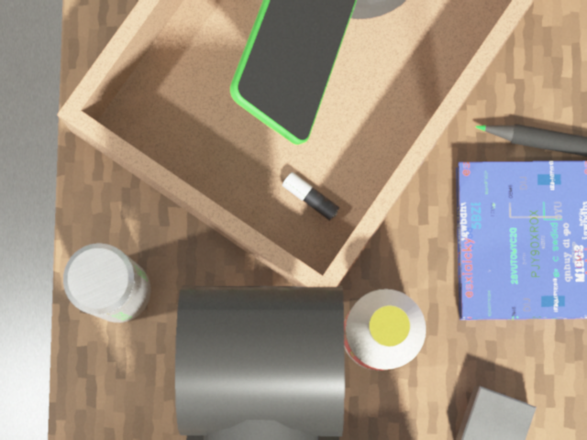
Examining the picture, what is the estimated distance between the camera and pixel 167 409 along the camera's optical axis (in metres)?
1.184

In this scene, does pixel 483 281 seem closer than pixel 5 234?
Yes

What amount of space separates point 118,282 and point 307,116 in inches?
7.63

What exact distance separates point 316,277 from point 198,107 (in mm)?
193

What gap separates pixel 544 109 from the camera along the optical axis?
121.4 centimetres

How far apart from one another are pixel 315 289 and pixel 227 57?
1.093 feet

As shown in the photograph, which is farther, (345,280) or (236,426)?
(345,280)

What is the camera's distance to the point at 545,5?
1.225 m

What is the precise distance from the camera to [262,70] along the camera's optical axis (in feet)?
3.558

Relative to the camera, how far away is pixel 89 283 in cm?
106.2

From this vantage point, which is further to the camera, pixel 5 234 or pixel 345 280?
pixel 5 234

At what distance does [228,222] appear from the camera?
1127 mm

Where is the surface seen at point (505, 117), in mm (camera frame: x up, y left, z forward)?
(87, -180, 1213)

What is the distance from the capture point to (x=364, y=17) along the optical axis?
1.216m

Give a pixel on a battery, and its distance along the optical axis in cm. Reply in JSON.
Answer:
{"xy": [311, 196], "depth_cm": 118.7}

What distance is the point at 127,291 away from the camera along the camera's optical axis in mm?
1062

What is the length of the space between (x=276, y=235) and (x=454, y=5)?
9.81 inches

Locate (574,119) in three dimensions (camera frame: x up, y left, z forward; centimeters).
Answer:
(8.5, -23.8, 121.3)
